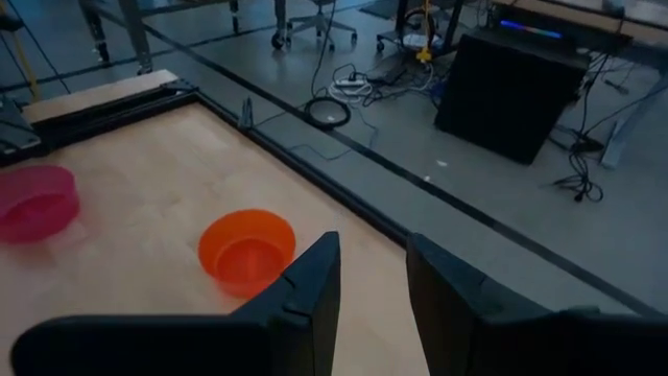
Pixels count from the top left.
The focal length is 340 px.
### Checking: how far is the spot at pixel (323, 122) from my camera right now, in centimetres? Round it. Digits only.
210

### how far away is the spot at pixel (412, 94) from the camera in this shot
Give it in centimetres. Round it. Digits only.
249

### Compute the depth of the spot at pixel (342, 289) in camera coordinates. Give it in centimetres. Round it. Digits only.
44

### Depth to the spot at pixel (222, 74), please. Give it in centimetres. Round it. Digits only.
253

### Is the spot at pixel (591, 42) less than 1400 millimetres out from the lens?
No.

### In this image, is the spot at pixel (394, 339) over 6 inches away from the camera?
Yes.

